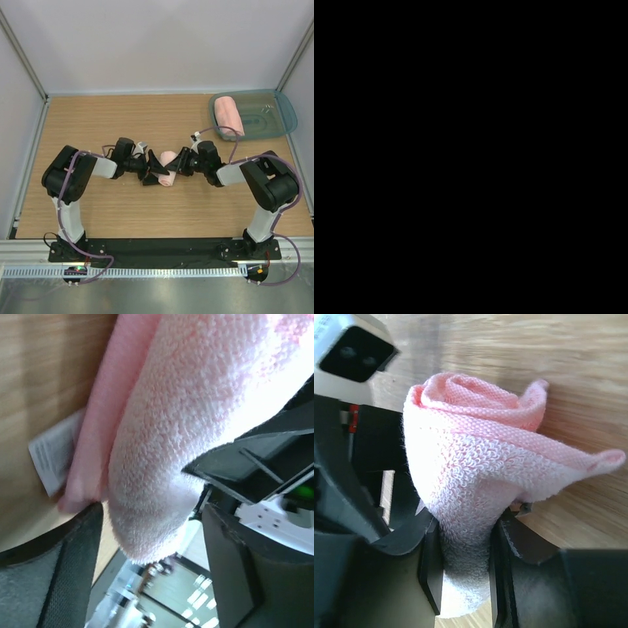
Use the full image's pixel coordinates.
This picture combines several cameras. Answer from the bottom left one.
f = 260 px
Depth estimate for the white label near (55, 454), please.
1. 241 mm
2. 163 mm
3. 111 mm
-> 3
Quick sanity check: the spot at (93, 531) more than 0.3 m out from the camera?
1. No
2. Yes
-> 1
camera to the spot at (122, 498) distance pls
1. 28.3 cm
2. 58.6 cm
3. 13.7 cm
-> 3
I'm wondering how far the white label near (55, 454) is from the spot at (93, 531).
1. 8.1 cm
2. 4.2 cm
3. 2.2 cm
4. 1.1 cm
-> 2
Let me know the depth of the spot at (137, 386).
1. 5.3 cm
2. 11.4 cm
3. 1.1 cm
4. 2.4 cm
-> 2
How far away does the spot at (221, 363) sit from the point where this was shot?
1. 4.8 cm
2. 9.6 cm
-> 2
